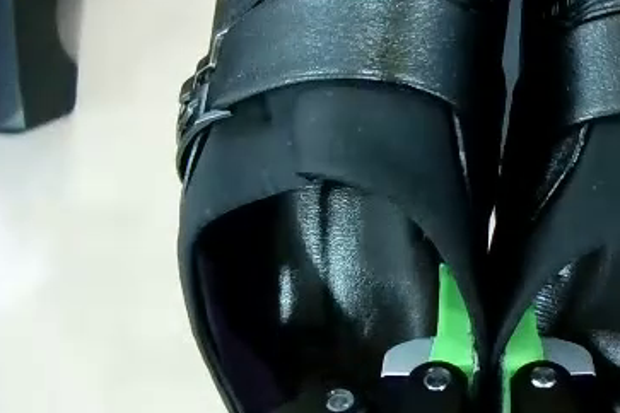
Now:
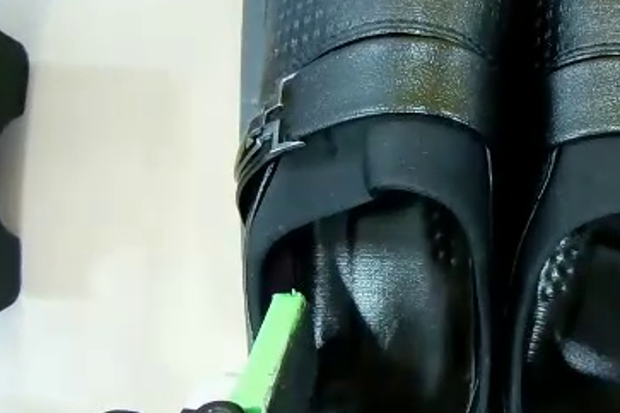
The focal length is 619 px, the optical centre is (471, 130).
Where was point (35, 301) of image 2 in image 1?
[86, 115]
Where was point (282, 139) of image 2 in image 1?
moved
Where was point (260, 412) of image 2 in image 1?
on the gripper
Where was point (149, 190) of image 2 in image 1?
[185, 10]
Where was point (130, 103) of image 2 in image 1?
out of view
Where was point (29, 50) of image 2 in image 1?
out of view
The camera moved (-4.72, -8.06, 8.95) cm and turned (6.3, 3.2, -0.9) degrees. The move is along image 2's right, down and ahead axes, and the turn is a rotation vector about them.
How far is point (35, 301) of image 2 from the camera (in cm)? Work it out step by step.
Same point in image 1: (86, 115)
Lens distortion: too large to triangulate
Estimated depth ≈ 31.8 cm
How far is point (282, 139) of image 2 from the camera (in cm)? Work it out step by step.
Same point in image 1: it moved, so can't triangulate
Estimated depth ≈ 13.6 cm
